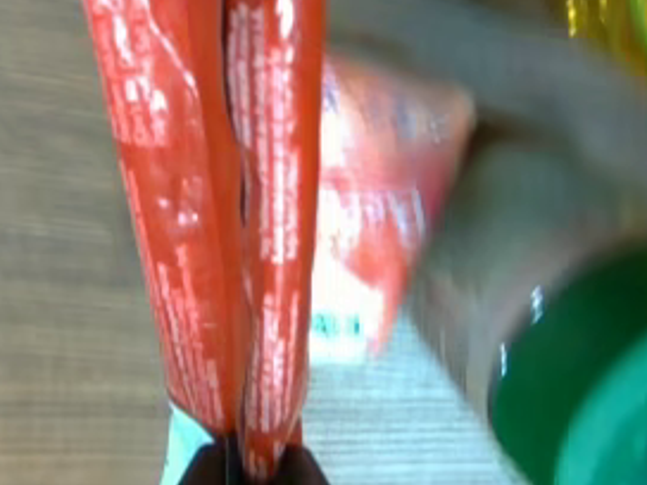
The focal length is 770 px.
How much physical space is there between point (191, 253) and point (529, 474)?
10.9cm

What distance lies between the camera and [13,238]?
182 millimetres

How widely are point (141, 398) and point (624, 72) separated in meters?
0.160

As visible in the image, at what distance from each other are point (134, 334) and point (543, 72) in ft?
0.421

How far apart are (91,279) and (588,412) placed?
0.391ft

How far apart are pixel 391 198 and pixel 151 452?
0.358 feet

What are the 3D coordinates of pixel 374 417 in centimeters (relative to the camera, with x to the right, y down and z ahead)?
(1.5, 5.4, 24.6)

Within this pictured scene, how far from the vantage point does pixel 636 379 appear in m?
0.142

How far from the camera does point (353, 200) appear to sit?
0.172 m

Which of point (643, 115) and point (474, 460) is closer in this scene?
point (643, 115)

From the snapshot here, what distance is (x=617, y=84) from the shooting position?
0.702 ft

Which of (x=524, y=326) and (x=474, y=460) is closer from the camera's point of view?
(x=524, y=326)

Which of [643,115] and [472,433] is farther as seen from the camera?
[472,433]

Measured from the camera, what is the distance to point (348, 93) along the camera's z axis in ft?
0.535

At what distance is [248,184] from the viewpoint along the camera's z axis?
0.238ft

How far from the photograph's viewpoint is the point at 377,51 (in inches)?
7.40

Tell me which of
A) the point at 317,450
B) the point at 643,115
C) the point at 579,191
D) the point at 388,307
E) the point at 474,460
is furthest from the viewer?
the point at 474,460

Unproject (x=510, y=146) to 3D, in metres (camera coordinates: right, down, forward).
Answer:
(0.045, -0.024, 0.192)

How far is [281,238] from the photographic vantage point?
7.6cm

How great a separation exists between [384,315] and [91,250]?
0.074 meters

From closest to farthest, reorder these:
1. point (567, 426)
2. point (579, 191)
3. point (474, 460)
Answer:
point (567, 426)
point (579, 191)
point (474, 460)

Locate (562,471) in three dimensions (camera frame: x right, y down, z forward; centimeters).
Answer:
(4.4, 4.2, 14.9)

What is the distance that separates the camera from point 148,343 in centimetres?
20.7
